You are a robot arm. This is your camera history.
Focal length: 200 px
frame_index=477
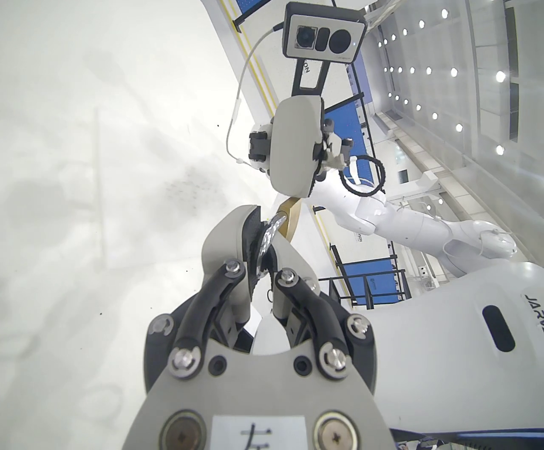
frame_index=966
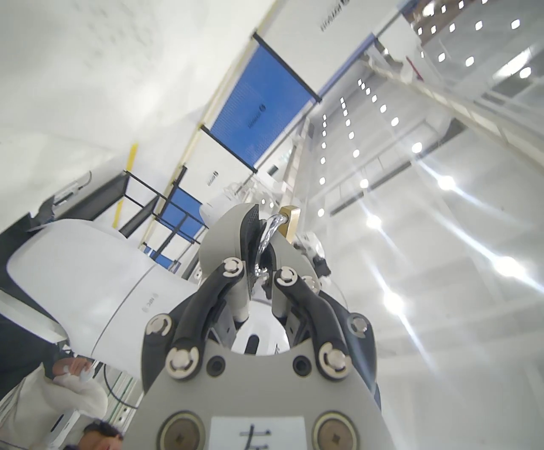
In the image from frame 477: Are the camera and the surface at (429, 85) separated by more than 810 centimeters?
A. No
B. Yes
A
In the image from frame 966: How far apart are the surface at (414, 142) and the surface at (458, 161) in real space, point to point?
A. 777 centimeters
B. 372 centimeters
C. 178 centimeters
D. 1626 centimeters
C
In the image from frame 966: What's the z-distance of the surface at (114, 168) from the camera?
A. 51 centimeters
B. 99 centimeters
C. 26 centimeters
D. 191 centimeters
D
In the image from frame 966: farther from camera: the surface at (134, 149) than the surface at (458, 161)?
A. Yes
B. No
B
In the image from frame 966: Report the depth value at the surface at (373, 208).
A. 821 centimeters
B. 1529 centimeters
A
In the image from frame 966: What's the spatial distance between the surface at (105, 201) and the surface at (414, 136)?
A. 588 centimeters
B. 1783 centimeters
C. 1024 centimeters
C
